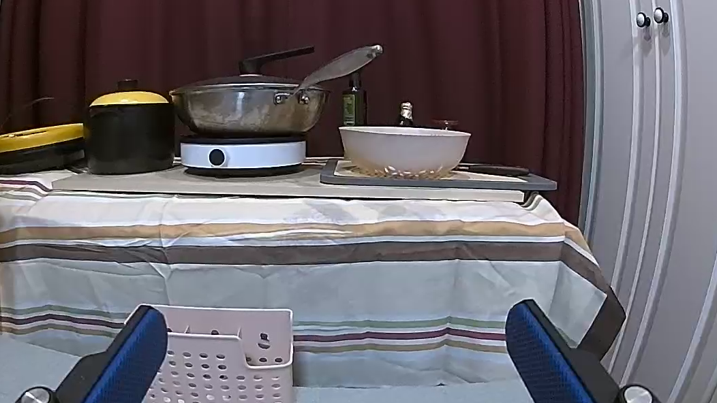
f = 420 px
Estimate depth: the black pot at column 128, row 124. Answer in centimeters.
76.1 centimeters
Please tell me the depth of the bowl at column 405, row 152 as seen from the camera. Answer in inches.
25.7 inches
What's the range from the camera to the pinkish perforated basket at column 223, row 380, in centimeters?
41.0 centimeters
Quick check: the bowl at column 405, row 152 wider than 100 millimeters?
No
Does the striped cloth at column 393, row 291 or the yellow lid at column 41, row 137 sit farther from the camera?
The yellow lid
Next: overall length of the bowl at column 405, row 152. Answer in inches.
8.1 inches
